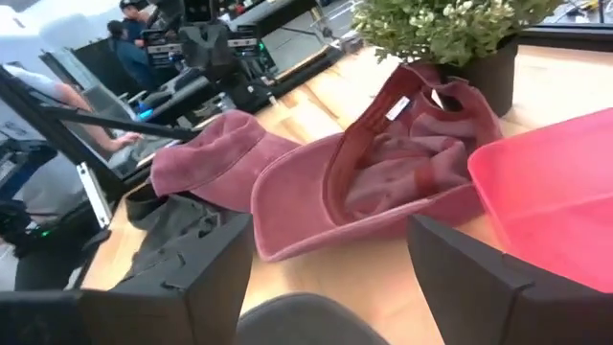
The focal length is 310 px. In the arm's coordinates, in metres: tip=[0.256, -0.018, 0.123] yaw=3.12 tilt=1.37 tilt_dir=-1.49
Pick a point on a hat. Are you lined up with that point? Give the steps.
Hat: pixel (339, 192)
Going straight down, the gripper lands: below the image
Offset right in the image ~ -0.031 m
Offset up in the image ~ 0.185 m
Image right, in the arm's axes = (cos(yaw), sin(yaw)) = (cos(3.12), sin(3.12)) = (-1.000, 0.022)
Image up, in the arm's axes = (-sin(yaw), cos(yaw)) = (-0.022, -1.000)
Move = offset right * image right + offset up * image up = -0.031 * (-1.000, 0.022) + 0.185 * (-0.022, -1.000) = (0.027, -0.186) m
Target = tip + move = (0.256, -0.018) + (0.027, -0.186) = (0.283, -0.204) m
Distance to move = sqrt(0.027**2 + (-0.186)**2) = 0.188 m
Lined up (within 0.02 m)? 0.188 >= 0.02, so no
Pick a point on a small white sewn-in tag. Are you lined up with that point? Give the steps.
Small white sewn-in tag: pixel (403, 102)
Going straight down, the gripper lands: below the image
Offset right in the image ~ 0.070 m
Offset up in the image ~ 0.269 m
Image right, in the arm's axes = (cos(yaw), sin(yaw)) = (cos(3.12), sin(3.12)) = (-1.000, 0.022)
Image up, in the arm's axes = (-sin(yaw), cos(yaw)) = (-0.022, -1.000)
Move = offset right * image right + offset up * image up = 0.070 * (-1.000, 0.022) + 0.269 * (-0.022, -1.000) = (-0.076, -0.267) m
Target = tip + move = (0.256, -0.018) + (-0.076, -0.267) = (0.180, -0.285) m
Distance to move = sqrt((-0.076)**2 + (-0.267)**2) = 0.278 m
Lined up (within 0.02 m)? 0.278 >= 0.02, so no
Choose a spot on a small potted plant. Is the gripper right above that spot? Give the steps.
Small potted plant: pixel (456, 34)
Going straight down, the gripper lands: below the image
Offset right in the image ~ 0.108 m
Offset up in the image ~ 0.170 m
Image right, in the arm's axes = (cos(yaw), sin(yaw)) = (cos(3.12), sin(3.12)) = (-1.000, 0.022)
Image up, in the arm's axes = (-sin(yaw), cos(yaw)) = (-0.022, -1.000)
Move = offset right * image right + offset up * image up = 0.108 * (-1.000, 0.022) + 0.170 * (-0.022, -1.000) = (-0.112, -0.168) m
Target = tip + move = (0.256, -0.018) + (-0.112, -0.168) = (0.144, -0.186) m
Distance to move = sqrt((-0.112)**2 + (-0.168)**2) = 0.202 m
Lined up (within 0.02 m)? 0.202 >= 0.02, so no
